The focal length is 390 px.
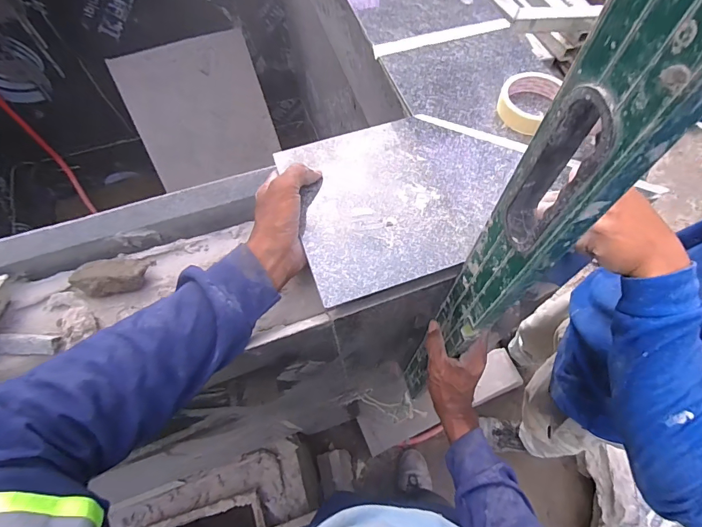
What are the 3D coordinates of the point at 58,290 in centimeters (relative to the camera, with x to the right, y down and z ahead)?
(-32.2, 3.0, 46.4)

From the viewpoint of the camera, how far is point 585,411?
26.01 inches

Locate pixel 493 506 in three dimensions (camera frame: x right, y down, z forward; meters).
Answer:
(0.168, 0.284, 0.448)

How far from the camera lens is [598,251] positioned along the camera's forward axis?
342 millimetres

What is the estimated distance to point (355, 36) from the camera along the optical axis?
24.83 inches

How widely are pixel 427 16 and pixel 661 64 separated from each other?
540 mm

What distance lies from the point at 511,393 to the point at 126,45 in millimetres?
1734

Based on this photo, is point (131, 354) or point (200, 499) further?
point (200, 499)

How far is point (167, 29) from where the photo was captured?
4.391 ft

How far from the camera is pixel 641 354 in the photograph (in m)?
0.349

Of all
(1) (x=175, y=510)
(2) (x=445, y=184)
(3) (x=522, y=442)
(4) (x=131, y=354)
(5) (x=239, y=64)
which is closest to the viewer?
(4) (x=131, y=354)

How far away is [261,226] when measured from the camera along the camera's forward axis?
0.386 meters

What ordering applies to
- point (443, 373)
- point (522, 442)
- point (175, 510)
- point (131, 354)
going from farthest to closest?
point (522, 442), point (175, 510), point (443, 373), point (131, 354)

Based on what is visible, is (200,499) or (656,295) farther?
(200,499)

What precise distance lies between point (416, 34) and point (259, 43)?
1.111 m

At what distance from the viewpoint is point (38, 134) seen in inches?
55.90

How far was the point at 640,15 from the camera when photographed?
14.6cm

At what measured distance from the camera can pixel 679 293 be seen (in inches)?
12.93

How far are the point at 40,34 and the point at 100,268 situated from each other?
1.214 meters

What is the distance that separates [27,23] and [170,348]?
1370mm

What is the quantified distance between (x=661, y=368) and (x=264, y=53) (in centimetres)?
159.7

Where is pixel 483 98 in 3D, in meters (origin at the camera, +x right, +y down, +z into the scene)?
(0.178, -0.219, 0.512)

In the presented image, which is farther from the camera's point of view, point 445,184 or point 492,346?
point 492,346
